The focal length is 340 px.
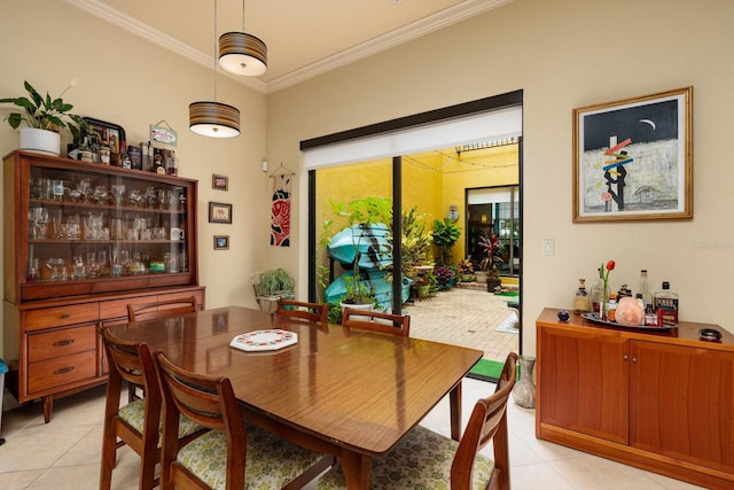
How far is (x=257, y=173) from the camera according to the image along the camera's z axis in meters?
4.40

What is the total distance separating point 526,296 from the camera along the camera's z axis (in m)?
2.76

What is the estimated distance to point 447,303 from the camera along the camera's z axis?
5805mm

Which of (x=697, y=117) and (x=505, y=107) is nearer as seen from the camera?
(x=697, y=117)

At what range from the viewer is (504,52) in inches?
111

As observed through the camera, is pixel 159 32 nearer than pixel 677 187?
No

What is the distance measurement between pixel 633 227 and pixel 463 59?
1.92m

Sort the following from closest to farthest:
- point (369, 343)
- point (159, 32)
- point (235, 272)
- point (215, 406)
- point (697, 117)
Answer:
point (215, 406) → point (369, 343) → point (697, 117) → point (159, 32) → point (235, 272)

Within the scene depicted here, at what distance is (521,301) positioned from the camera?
2.81 meters

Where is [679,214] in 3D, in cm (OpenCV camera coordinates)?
(197, -20, 218)

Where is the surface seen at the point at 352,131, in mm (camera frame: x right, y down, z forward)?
(-154, -1222, 3713)

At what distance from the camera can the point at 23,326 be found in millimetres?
2277

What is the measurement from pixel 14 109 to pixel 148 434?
9.14 feet

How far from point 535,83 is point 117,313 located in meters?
3.76

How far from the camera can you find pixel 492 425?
1024 mm

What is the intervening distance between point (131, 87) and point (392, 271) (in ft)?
10.1

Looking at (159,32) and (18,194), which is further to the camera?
(159,32)

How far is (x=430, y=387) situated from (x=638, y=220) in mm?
2028

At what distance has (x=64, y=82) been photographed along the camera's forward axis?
2.83m

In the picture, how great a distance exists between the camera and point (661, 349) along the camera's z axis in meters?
1.85

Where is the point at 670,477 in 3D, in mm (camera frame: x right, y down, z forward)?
(1619, 1243, 1841)

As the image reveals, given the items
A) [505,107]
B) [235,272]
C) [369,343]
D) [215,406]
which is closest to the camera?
[215,406]

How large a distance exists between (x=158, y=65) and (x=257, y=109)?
1.17 m
